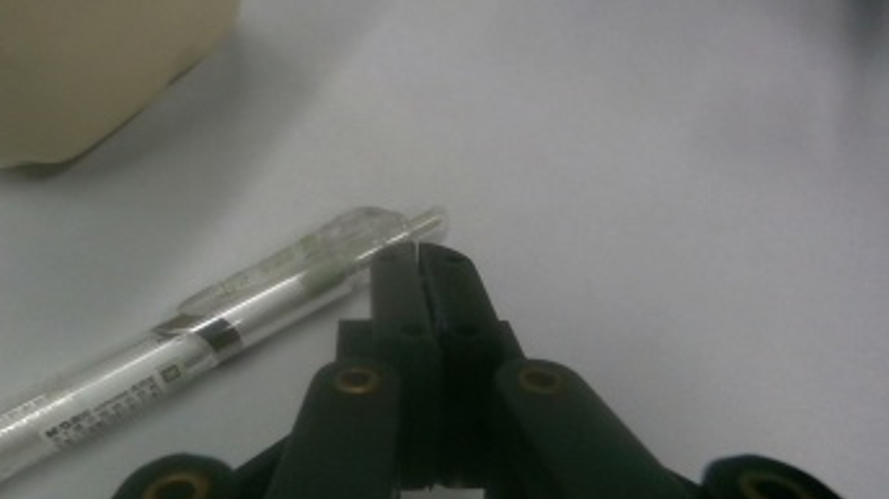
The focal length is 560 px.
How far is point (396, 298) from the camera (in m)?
0.085
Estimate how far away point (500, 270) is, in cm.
13.4
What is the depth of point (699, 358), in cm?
13.2
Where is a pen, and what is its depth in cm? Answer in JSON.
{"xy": [177, 339], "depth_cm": 10.2}
